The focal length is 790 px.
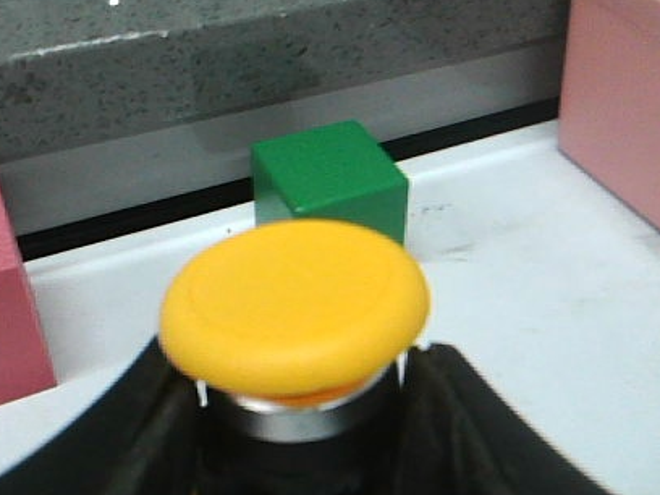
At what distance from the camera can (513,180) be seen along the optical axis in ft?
1.262

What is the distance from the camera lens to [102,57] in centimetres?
29.3

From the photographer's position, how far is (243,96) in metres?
0.331

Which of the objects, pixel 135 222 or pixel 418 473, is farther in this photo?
pixel 135 222

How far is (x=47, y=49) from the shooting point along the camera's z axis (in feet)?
0.933

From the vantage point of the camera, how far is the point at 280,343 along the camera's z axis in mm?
99

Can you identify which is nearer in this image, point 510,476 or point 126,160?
point 510,476

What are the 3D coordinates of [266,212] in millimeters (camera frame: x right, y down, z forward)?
(-26, -14, 322)

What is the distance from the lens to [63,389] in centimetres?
28.7

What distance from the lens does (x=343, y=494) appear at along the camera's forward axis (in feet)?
0.362

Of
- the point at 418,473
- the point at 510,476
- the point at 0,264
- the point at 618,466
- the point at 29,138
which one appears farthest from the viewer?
the point at 29,138

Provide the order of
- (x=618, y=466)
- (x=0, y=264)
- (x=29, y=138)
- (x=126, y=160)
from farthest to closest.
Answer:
(x=126, y=160)
(x=29, y=138)
(x=618, y=466)
(x=0, y=264)

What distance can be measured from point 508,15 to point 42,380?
0.826 feet

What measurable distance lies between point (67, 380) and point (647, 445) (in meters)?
0.204

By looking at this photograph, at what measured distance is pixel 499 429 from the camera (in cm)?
8.9

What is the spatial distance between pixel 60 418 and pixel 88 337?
0.037 metres

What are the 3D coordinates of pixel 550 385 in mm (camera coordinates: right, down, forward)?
(80, 50, 293)

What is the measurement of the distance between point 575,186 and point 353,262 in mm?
292

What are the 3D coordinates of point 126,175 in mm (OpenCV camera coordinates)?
(-86, -31, 334)

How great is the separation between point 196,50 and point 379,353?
0.233 metres

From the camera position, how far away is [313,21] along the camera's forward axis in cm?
32.2

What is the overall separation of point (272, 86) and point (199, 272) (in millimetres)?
234

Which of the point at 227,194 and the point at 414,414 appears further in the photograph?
the point at 227,194
